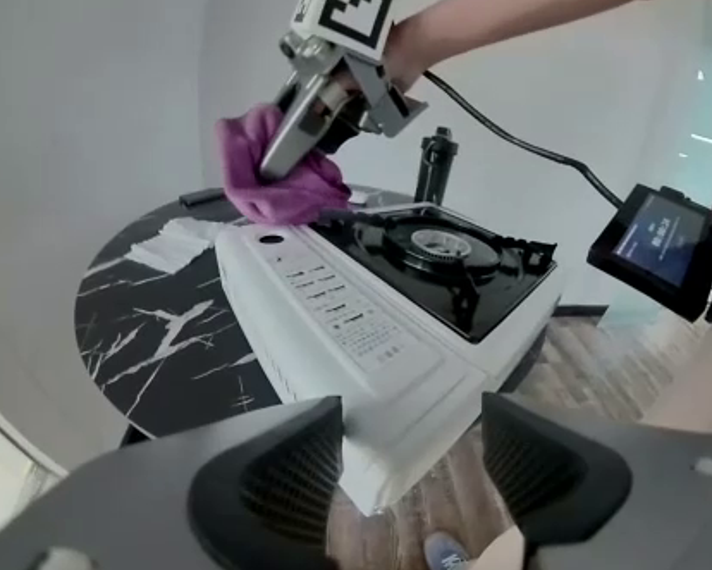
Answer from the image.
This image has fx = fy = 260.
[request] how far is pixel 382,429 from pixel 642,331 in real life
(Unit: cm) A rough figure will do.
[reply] 277cm
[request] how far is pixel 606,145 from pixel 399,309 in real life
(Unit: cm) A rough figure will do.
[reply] 172cm
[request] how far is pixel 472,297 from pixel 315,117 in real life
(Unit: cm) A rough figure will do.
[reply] 20cm
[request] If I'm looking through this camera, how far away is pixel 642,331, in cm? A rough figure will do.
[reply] 140cm
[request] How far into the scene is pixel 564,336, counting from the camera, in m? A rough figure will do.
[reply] 1.39m
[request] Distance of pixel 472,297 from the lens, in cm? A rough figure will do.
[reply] 19cm
